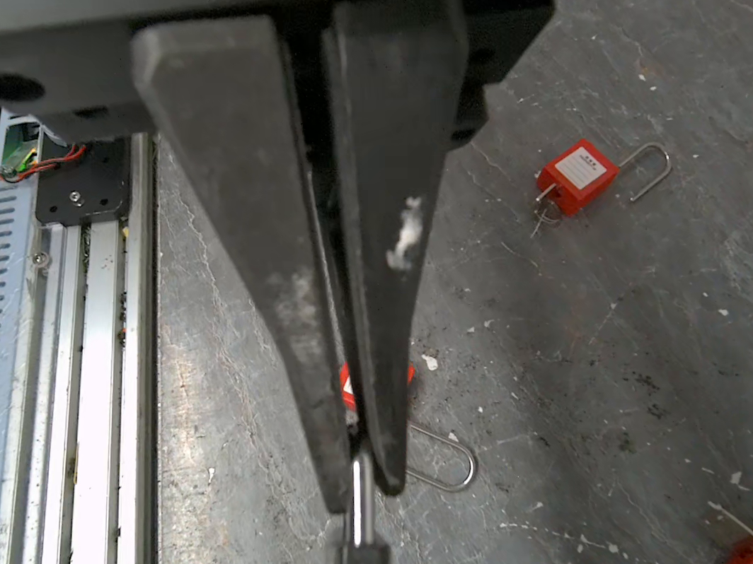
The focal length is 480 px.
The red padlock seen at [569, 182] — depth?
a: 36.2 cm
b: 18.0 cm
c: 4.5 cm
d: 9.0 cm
a
